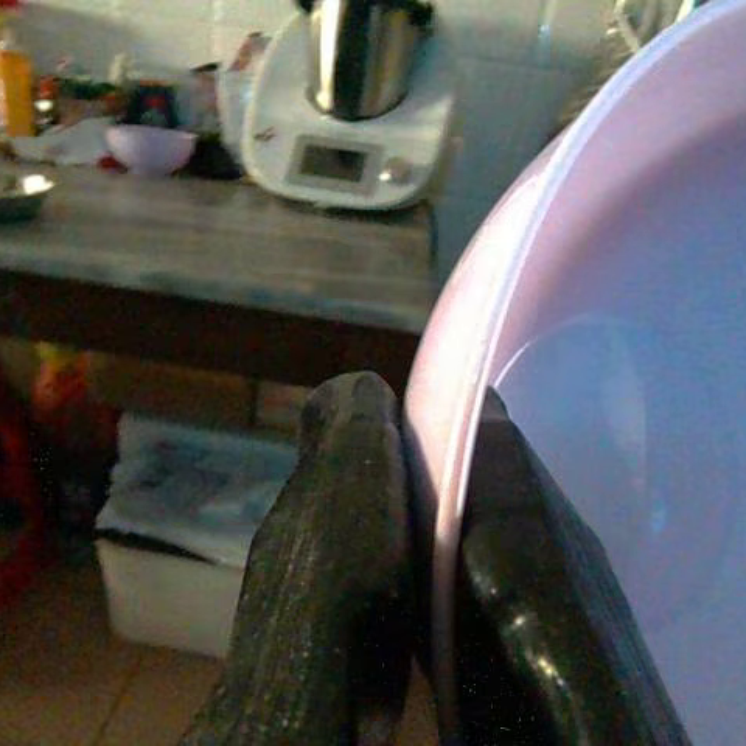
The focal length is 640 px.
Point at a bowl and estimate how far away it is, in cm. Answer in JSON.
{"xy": [149, 151], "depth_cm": 96.7}
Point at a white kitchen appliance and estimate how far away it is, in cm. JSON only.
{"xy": [305, 154], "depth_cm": 87.7}
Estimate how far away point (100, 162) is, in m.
1.02
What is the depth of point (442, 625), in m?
0.06
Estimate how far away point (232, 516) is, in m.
0.95
